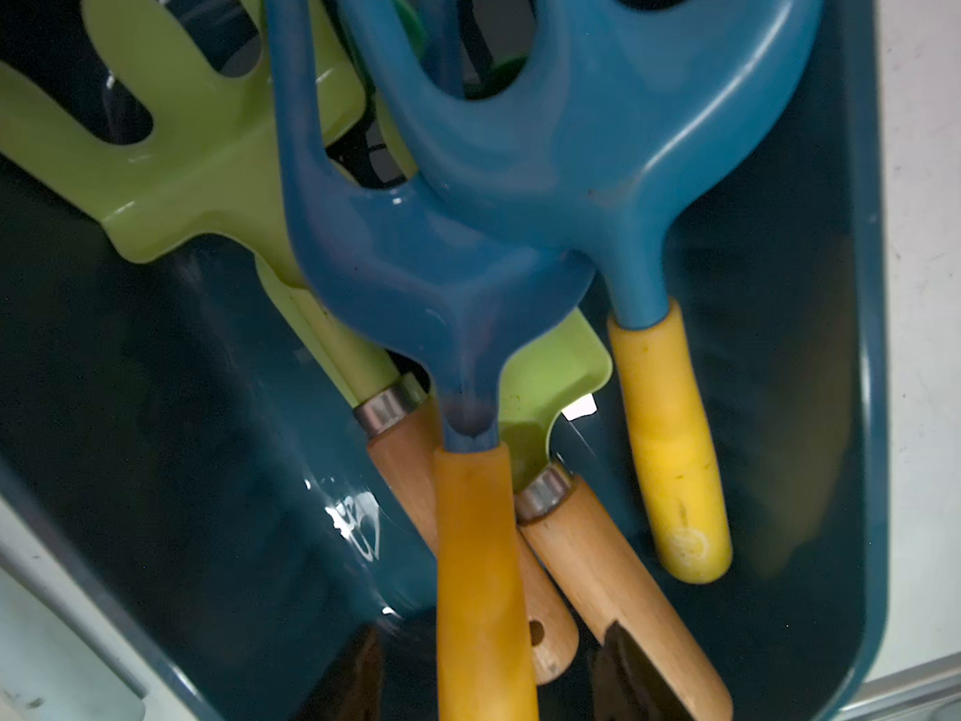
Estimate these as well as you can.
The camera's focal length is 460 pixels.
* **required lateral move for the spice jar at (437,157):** Not in view.
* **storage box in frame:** YES.
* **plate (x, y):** Not in the image.
